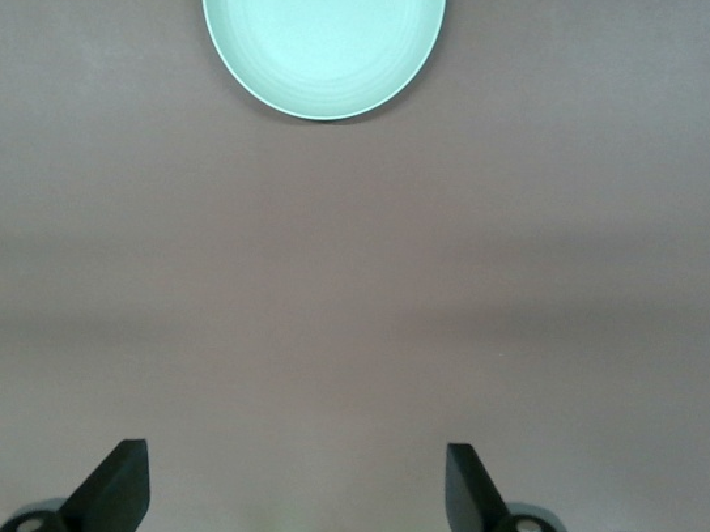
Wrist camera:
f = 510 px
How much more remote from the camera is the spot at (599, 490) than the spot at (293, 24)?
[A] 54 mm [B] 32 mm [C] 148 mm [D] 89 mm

C

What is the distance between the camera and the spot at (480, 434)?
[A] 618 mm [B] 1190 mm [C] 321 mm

A

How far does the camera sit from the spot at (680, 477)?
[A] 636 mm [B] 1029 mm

A

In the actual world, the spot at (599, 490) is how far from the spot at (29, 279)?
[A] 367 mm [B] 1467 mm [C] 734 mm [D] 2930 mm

C

